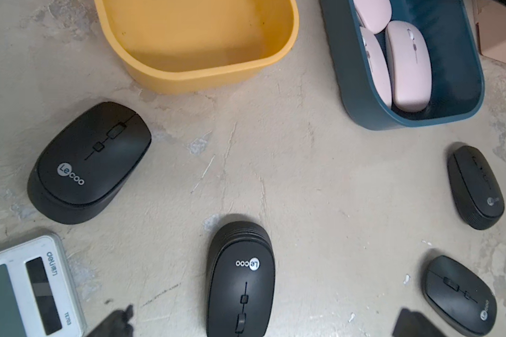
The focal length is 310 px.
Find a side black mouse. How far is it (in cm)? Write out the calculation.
Position in the image: (458, 294)
Endpoints: (442, 316), (478, 277)
Span in pixels = sqrt((478 - 442)**2 + (316 - 277)**2) = 53 px
Physical span ~ 6.1 cm
Distance from the camera = focal length * physical span / span in pixels = 310 * 6.1 / 53 = 35.7 cm
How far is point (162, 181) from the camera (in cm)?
27.4
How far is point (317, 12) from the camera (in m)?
0.371
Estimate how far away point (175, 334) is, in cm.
25.5
